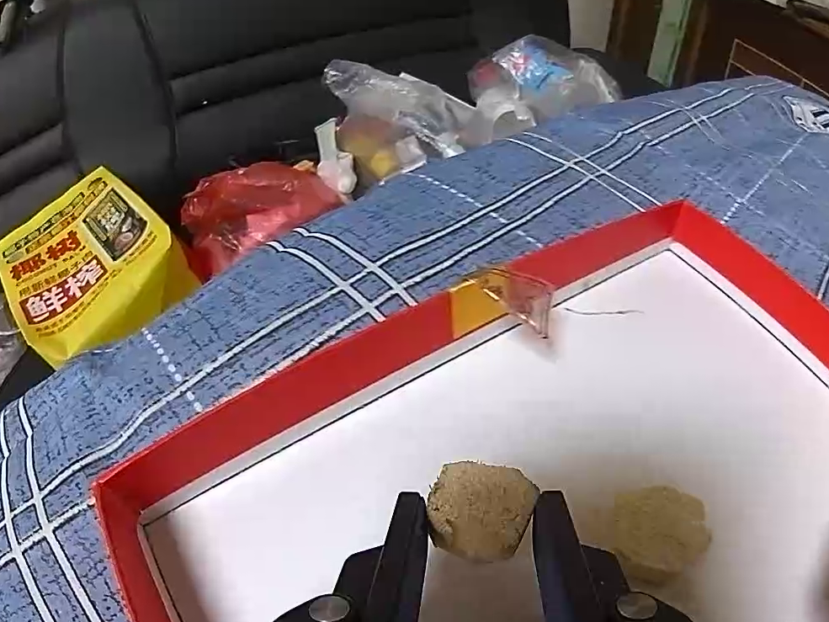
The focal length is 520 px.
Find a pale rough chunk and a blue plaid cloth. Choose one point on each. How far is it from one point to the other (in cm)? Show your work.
Pale rough chunk: at (477, 503), depth ≈ 11.5 cm
Blue plaid cloth: at (800, 177), depth ≈ 31.7 cm
Difference in the image plane ≈ 31.1 cm
Depth difference = 31.7 - 11.5 = 20.2 cm
Total distance = √(difference in the image plane² + depth difference²) = √(31.1² + 20.2²) = 37.1 cm
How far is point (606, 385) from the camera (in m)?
0.181
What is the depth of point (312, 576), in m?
0.132
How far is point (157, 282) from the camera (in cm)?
49.7
